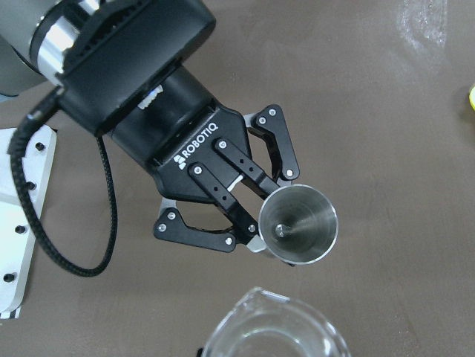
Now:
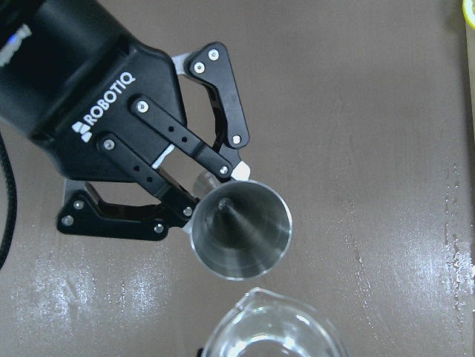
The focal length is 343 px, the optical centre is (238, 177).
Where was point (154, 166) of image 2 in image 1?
[228, 189]
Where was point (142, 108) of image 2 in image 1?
[222, 146]
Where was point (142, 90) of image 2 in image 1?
[222, 134]
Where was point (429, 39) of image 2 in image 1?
[447, 127]
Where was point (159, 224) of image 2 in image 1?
[229, 238]
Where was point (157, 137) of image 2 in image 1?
[232, 167]
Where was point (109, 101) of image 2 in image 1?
[199, 142]
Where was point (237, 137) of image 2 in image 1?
[290, 171]
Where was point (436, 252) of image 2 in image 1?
out of view
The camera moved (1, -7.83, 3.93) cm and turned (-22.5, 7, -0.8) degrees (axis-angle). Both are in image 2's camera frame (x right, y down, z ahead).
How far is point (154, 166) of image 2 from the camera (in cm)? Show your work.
In image 1: (228, 189)
Lens distortion: small
Without the rotation = (228, 189) rotated by (22.5, -7, 0.8) degrees = (184, 47)
Disparity in y = 47 - 166 = -119 px
Pixels from centre = 47 - 177 = -130 px
Depth = (focal length × move down - pixels from centre × move ahead) / disparity = (343 × (-7.83) - (-130) × 3.93) / (-119) = (-2685.69 - (-510.9)) / (-119) = -2174.79 / (-119) = 18.3 cm
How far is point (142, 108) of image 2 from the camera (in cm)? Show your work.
In image 1: (222, 146)
Lens distortion: small
Without the rotation = (222, 146) rotated by (22.5, -7, 0.8) degrees = (176, -5)
Disparity in y = -5 - 108 = -113 px
Pixels from centre = -5 - 177 = -182 px
Depth = (focal length × move down - pixels from centre × move ahead) / disparity = (343 × (-7.83) - (-182) × 3.93) / (-113) = (-2685.69 - (-715.26)) / (-113) = -1970.43 / (-113) = 17.4 cm
